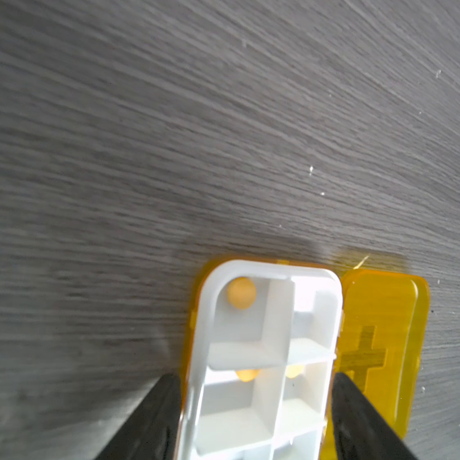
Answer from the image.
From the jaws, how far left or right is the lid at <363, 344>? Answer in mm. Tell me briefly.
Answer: About 60 mm to the right.
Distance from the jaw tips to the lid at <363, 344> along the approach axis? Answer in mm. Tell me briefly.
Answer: 42 mm ahead.
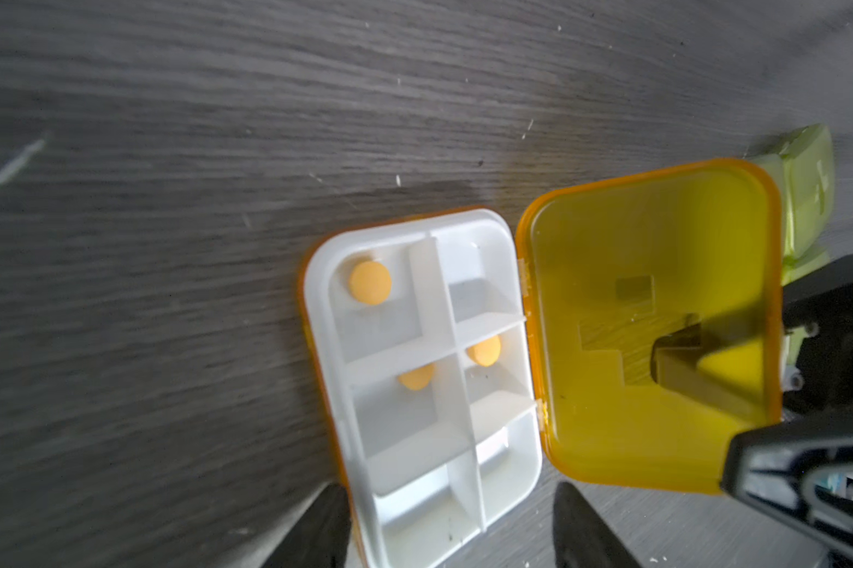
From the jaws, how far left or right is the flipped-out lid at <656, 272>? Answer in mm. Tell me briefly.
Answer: About 62 mm to the right.
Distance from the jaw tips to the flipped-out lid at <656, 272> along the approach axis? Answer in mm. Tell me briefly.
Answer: 35 mm ahead.
